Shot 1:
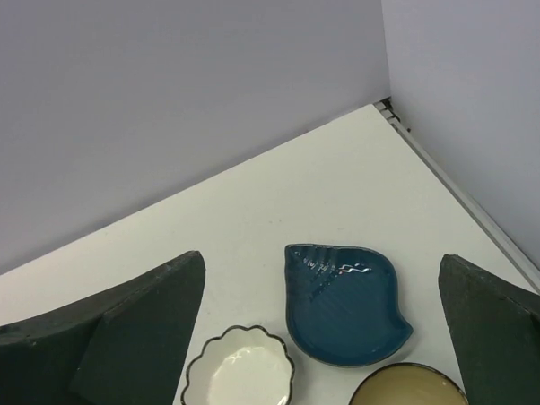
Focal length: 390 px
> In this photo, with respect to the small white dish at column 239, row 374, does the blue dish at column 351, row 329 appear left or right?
Right.
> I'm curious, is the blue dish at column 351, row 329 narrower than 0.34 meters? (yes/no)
Yes.
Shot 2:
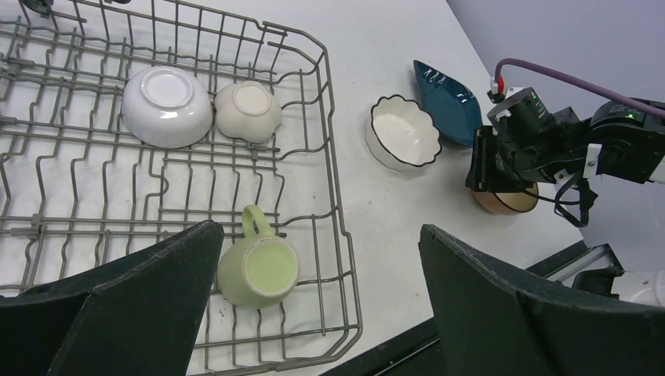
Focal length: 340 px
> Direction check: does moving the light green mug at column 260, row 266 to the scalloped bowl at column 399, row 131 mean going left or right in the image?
Right.
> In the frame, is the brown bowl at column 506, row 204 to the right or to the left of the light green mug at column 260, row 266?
Right.
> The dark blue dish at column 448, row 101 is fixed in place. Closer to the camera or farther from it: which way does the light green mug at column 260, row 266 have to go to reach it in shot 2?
Farther.
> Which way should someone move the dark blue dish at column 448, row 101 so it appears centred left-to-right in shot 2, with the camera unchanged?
Left.
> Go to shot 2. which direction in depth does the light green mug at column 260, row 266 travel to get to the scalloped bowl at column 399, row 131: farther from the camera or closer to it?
Farther.
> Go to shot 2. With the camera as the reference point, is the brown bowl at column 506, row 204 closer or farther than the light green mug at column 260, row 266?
Farther.
